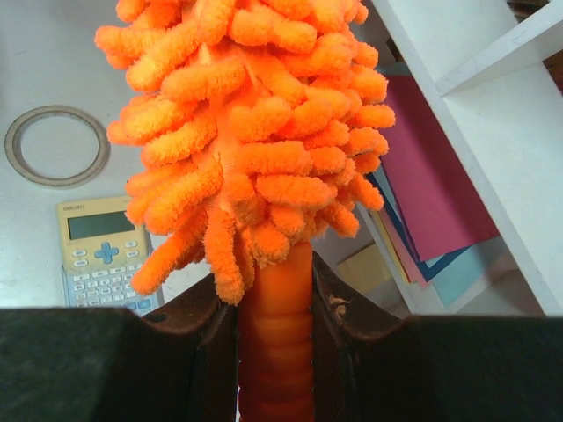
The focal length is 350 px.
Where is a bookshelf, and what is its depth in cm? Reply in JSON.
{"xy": [473, 61], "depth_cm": 21.4}
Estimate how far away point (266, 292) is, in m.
0.098
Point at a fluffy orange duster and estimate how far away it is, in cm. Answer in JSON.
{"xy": [255, 118], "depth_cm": 8.2}
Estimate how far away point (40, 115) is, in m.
0.371
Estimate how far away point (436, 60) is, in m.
0.249
